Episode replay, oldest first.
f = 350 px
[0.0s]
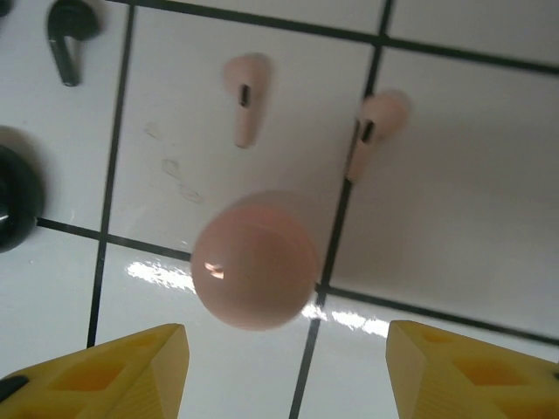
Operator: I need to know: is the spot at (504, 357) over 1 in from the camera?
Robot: yes
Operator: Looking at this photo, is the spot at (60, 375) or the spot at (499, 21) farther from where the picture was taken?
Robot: the spot at (499, 21)
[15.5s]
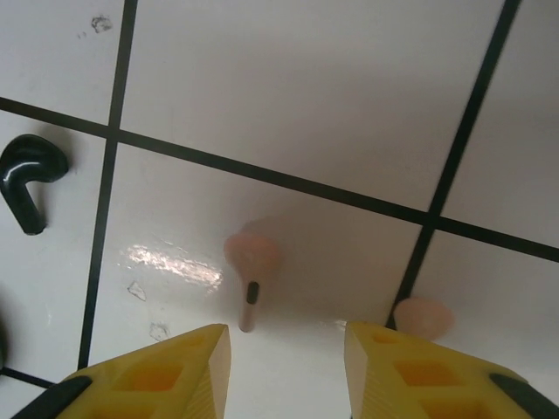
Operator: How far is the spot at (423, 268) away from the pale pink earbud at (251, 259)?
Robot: approx. 2.0 in
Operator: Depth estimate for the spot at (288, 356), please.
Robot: approx. 4.6 in
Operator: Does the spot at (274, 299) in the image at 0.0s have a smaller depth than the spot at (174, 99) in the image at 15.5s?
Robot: no
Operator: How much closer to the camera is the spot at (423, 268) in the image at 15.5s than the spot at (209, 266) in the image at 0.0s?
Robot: 1.2 in
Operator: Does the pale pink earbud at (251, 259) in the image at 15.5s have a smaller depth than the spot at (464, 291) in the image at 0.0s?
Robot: yes
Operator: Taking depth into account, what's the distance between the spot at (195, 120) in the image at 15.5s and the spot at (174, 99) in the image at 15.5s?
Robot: approx. 0.3 in
